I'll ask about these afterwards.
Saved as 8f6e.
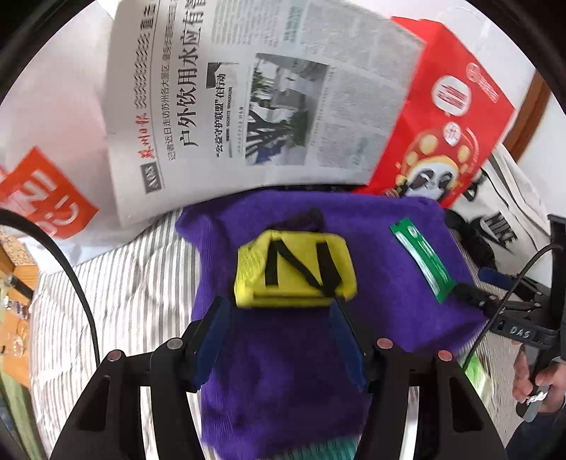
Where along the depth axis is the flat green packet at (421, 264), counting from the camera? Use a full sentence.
Judging by eye, the flat green packet at (421, 264) is 24.4 centimetres from the camera.
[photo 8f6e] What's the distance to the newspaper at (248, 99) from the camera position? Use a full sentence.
The newspaper at (248, 99) has a depth from the camera of 14.4 centimetres.
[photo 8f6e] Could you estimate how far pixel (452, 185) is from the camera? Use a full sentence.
The depth of pixel (452, 185) is 26.5 centimetres.
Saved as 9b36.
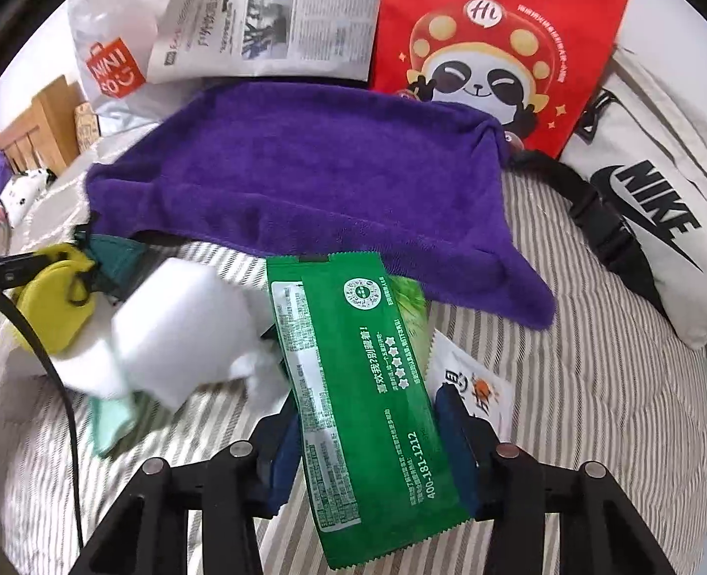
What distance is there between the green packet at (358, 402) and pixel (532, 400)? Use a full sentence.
Pixel (532, 400) lies at a distance from the green packet at (358, 402) of about 11.0 centimetres.
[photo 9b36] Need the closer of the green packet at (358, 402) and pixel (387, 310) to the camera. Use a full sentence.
Comparing the green packet at (358, 402) with pixel (387, 310), the nearer to the camera is the green packet at (358, 402).
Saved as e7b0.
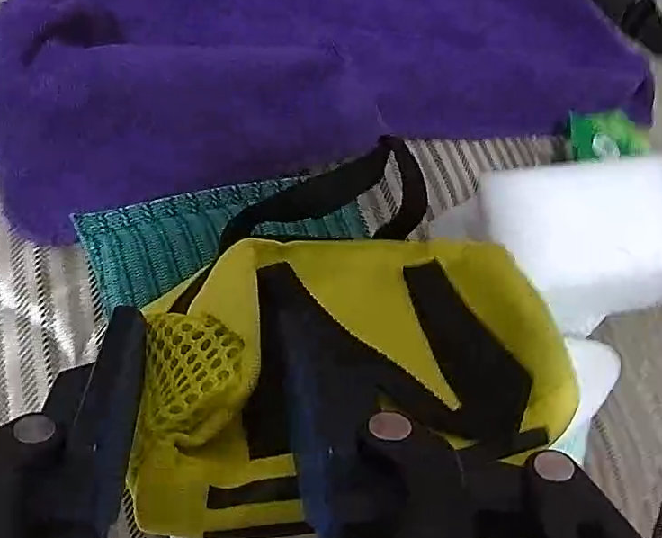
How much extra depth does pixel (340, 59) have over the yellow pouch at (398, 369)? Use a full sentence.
Pixel (340, 59) sits deeper in the scene than the yellow pouch at (398, 369), by 4.9 centimetres.
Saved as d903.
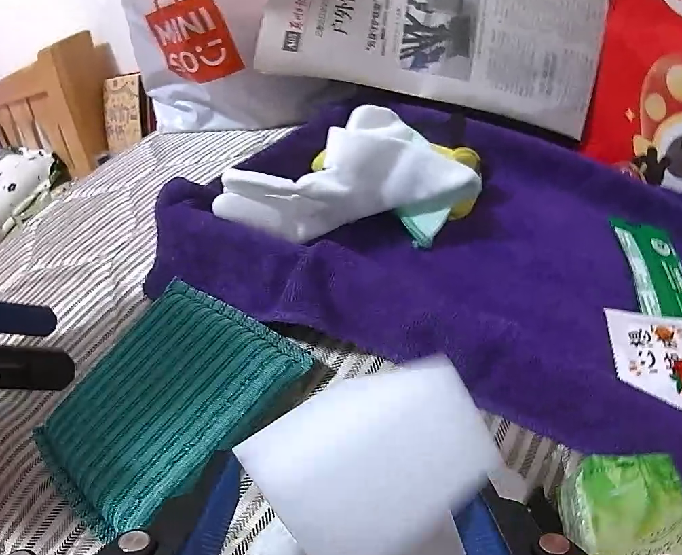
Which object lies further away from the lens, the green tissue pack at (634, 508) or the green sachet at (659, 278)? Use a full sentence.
Checking the green tissue pack at (634, 508) against the green sachet at (659, 278), the farther from the camera turns out to be the green sachet.
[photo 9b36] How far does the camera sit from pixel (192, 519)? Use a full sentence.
From the lens, pixel (192, 519) is about 10.2 centimetres away.
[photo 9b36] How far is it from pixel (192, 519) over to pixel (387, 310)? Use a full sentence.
The direct distance between pixel (192, 519) and pixel (387, 310) works out to 14.1 centimetres.
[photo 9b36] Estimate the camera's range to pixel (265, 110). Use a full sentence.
Seen from the camera, pixel (265, 110) lies at a depth of 29.5 centimetres.
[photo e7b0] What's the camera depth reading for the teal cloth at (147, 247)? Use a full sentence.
The range from the camera to the teal cloth at (147, 247) is 15.2 centimetres.
